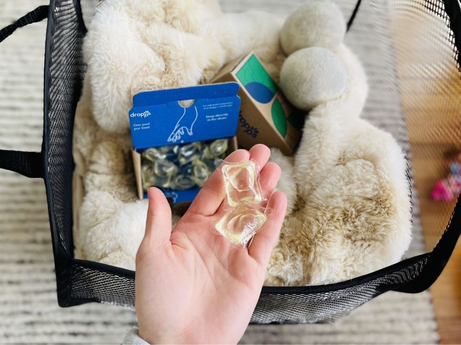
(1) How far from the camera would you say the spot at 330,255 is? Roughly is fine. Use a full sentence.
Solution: The spot at 330,255 lies at roughly 57cm from the camera.
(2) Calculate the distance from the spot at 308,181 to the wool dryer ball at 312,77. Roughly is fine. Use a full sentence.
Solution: The 3D distance between the spot at 308,181 and the wool dryer ball at 312,77 comes to 11cm.
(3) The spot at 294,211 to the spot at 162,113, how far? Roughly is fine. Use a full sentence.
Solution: The Euclidean distance from the spot at 294,211 to the spot at 162,113 measures 17cm.
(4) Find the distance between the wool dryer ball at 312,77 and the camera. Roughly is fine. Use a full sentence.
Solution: Looking through the camera, the wool dryer ball at 312,77 is about 64cm away.
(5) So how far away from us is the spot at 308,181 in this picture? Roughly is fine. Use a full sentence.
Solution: The spot at 308,181 sits 63cm from the camera.
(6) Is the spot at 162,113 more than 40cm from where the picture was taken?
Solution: Yes
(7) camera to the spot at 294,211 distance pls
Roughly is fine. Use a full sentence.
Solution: The spot at 294,211 appears at a camera distance of 63cm.
